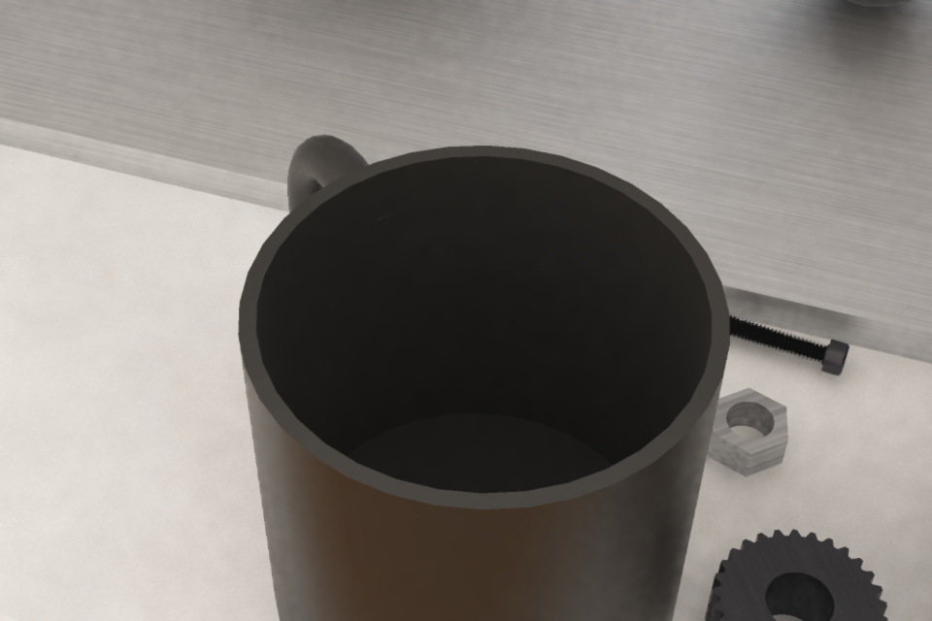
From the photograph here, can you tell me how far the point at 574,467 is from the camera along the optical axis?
33.6cm

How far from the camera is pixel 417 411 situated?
1.123 ft

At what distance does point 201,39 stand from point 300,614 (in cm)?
19.3

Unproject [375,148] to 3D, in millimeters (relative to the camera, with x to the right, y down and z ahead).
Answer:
(-23, -41, 396)

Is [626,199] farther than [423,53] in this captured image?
No

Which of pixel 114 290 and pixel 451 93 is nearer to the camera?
pixel 114 290

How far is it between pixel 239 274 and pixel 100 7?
0.342 feet

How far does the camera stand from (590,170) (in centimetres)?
28.8

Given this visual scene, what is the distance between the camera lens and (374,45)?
0.425 metres

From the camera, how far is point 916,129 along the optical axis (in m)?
0.404

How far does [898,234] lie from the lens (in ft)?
1.240

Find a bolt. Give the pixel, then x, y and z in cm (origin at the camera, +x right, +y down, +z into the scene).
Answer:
(799,346), at (7.7, 0.8, 35.9)

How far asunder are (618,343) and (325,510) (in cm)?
8.3

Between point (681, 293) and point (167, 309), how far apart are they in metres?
0.142

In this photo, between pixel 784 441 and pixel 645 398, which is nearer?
pixel 645 398

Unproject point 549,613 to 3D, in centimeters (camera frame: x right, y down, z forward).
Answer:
(1.4, 5.1, 26.1)

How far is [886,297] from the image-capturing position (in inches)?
14.32

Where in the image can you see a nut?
(753, 416)

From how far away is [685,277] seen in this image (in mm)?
278
